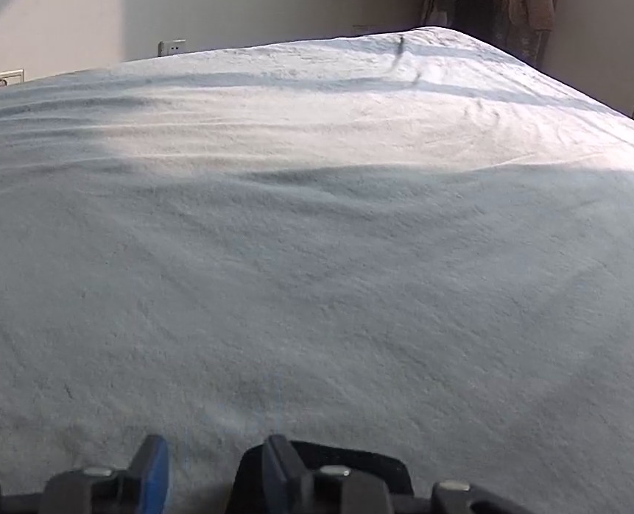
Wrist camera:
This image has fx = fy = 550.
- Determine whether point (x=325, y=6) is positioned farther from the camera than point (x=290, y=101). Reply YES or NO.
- YES
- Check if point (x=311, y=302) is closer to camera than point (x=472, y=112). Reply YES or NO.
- YES
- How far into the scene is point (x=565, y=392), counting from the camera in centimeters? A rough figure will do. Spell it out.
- Thirty-two centimetres
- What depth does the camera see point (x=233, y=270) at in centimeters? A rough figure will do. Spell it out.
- Thirty-seven centimetres
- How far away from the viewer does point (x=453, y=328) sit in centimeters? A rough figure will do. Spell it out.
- Thirty-five centimetres
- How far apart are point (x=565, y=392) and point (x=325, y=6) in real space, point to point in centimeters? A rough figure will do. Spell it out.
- One hundred eighty-one centimetres
